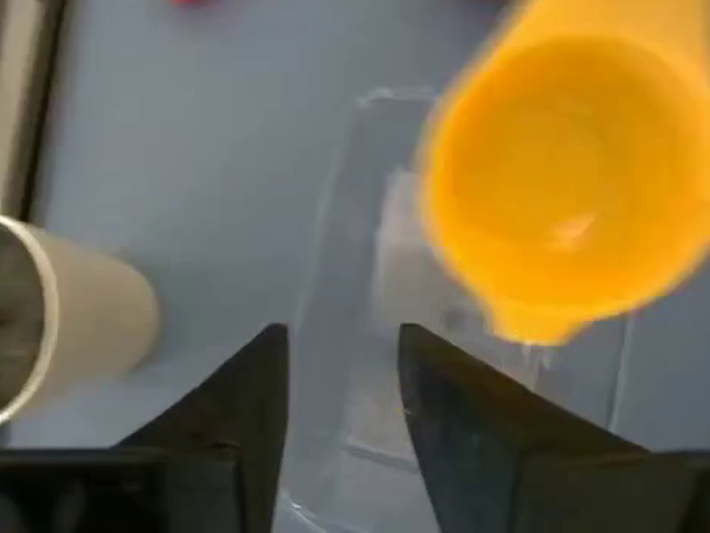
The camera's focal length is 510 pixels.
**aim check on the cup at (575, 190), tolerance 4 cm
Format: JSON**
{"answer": false}

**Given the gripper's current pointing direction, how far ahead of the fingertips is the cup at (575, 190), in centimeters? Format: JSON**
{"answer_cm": 3}

